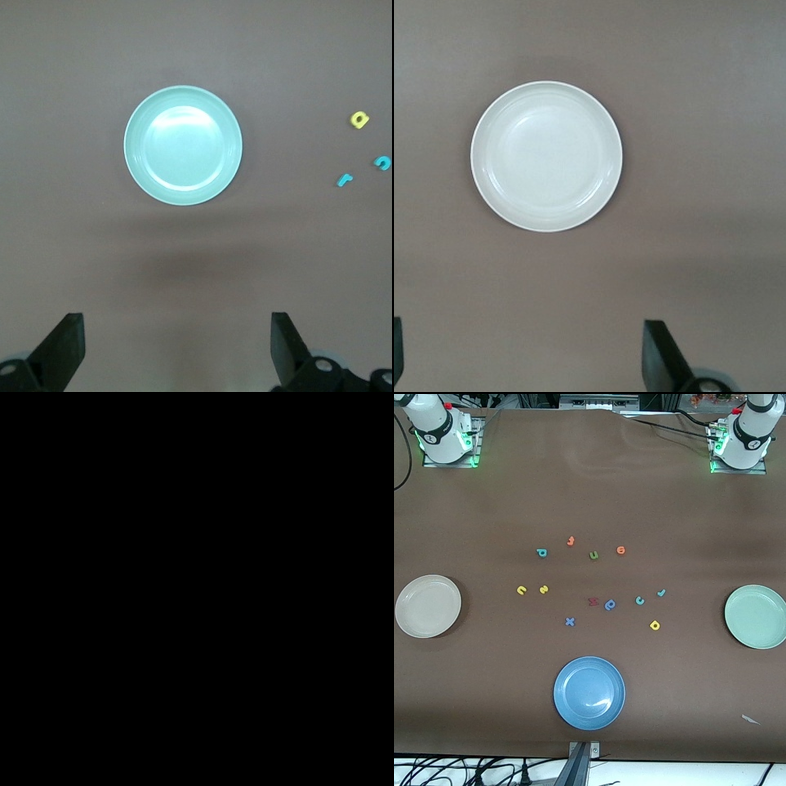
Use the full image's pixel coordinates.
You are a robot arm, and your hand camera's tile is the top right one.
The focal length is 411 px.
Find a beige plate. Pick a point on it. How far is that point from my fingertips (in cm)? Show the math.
Where the fingertips would meet: at (526, 329), depth ≈ 16.4 cm
Beige plate: at (546, 157), depth ≈ 55.3 cm
Forward = object depth - fingertip depth = 55.3 - 16.4 = 38.9 cm
Right of the fingertips ≈ 0.2 cm
Down from the fingertips ≈ -9.1 cm
Straight-line distance = √(forward² + right² + down²) = √(38.9² + 0.2² + (-9.1)²) = 40.0 cm
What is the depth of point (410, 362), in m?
0.612
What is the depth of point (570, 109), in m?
0.540
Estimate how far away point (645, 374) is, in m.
0.140
